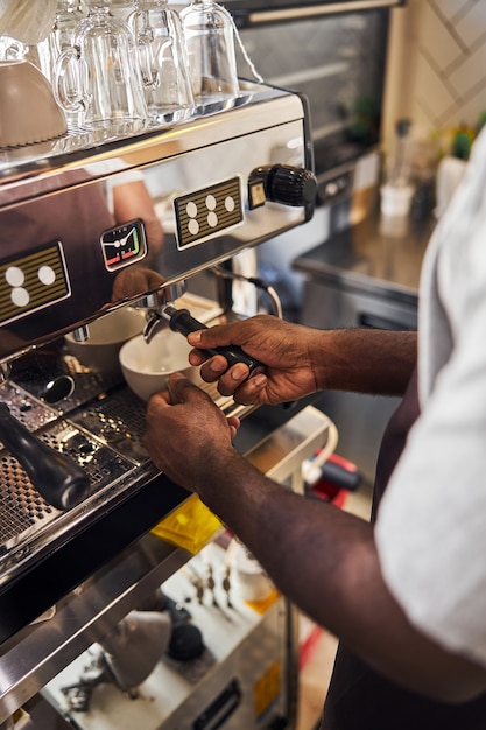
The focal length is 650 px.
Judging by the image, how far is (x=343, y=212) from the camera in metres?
1.85

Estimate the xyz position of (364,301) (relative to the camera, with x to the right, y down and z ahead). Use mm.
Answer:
(301, -158, 1604)

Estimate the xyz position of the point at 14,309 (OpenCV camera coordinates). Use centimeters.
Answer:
(-19, -5, 54)

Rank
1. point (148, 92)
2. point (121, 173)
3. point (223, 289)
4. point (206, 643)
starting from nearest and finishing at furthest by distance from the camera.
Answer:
point (121, 173)
point (148, 92)
point (223, 289)
point (206, 643)

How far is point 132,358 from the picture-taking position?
2.67 feet

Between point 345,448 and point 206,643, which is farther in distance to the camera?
point 345,448

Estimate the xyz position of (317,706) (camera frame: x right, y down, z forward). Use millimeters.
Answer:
(167, 762, 1444)

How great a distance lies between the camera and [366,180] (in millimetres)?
1889

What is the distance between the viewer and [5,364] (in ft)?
2.06

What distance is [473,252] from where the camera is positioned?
1.26ft

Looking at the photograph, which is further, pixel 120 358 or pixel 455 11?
pixel 455 11

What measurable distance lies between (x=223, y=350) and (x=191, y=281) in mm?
386

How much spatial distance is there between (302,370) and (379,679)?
34cm

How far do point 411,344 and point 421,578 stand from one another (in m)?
0.37

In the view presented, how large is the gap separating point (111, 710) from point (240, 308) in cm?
64

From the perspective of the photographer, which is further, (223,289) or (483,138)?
(223,289)

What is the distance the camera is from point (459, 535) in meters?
0.38

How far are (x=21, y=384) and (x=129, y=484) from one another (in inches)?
8.6

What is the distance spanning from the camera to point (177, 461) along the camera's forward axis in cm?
64

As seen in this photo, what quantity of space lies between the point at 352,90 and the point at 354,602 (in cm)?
158

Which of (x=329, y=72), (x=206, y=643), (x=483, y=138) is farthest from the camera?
(x=329, y=72)

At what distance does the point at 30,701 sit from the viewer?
2.26ft

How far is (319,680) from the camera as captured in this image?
4.91ft
